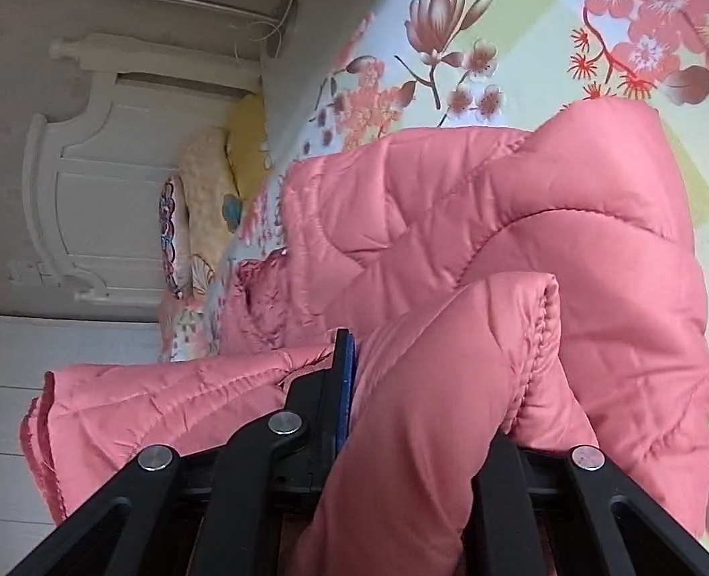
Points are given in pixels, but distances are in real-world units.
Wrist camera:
The distance from the spot at (665, 17) to the spot at (212, 141) is 115.3 cm.
The spot at (648, 64) is at a depth of 9.5 cm.
The depth at the spot at (145, 407) is 13.9 cm.
The spot at (56, 27) has a depth from the camera of 66.5 cm.
In the comparison between the spot at (665, 17) and the spot at (24, 254), the closer to the camera is the spot at (665, 17).
The distance between the camera and the spot at (552, 183) comes out to 9.9 cm.
The camera is separated from the spot at (212, 141) by 107.1 cm.
The straight-line distance between the spot at (56, 27) and the spot at (648, 64) is 114.8 cm.
